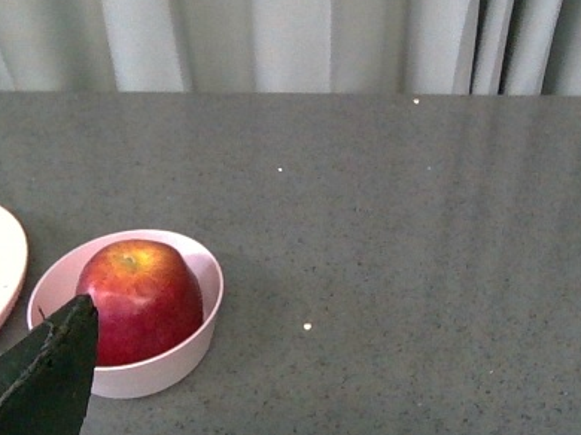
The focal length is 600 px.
how far in front of the tool tip is the bowl @ (142,379), along the approach
(1) 0.165 meters
(2) 0.279 meters
(3) 0.473 meters
(4) 0.801 meters
1
Please estimate the fingertips' distance from the apple @ (142,289).
(1) 0.263 meters
(2) 0.137 meters
1
Compute the lateral displacement of the bowl @ (142,379) from the center of the fingertips.
(1) right 0.097 meters
(2) left 0.097 meters
2
